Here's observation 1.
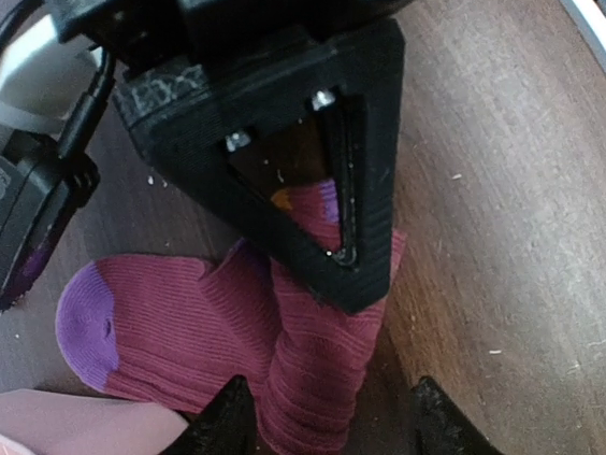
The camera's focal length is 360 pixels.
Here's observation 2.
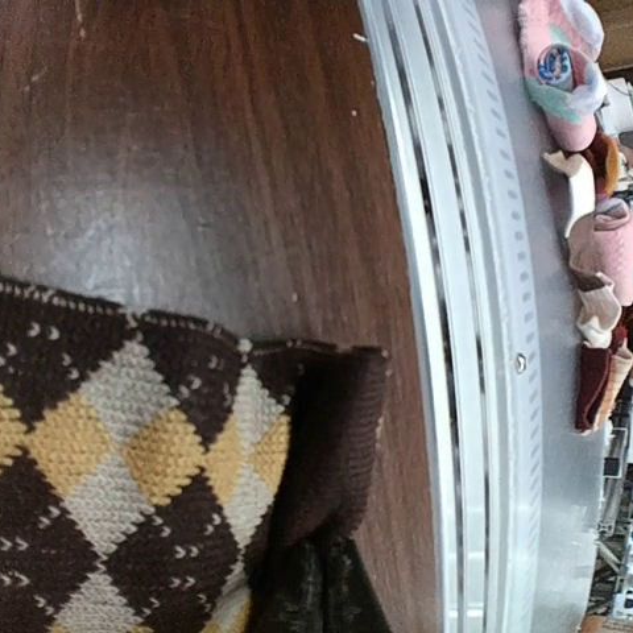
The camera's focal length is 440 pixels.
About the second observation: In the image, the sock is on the right.
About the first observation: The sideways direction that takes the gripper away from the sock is right.
